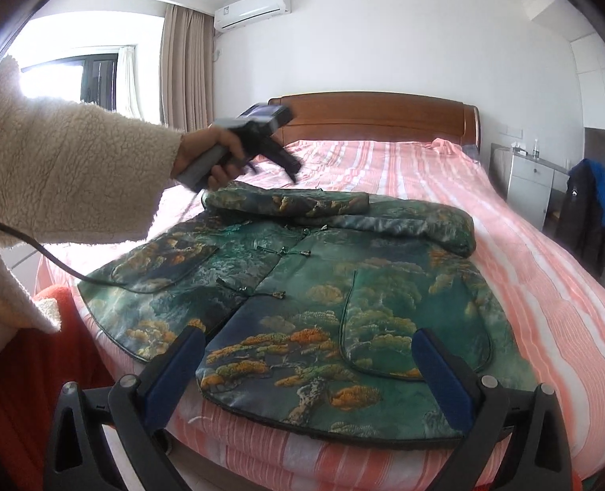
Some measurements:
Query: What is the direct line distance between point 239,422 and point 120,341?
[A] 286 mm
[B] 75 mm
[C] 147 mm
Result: C
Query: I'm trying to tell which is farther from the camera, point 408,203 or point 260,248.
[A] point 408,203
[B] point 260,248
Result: A
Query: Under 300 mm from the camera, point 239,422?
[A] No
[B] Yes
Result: B
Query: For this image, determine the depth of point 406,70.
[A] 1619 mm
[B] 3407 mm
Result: A
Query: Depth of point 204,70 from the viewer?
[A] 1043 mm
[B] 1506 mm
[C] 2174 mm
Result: C
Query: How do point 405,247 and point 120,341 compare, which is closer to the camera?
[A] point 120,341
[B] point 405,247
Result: A
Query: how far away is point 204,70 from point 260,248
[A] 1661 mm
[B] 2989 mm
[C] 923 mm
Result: B
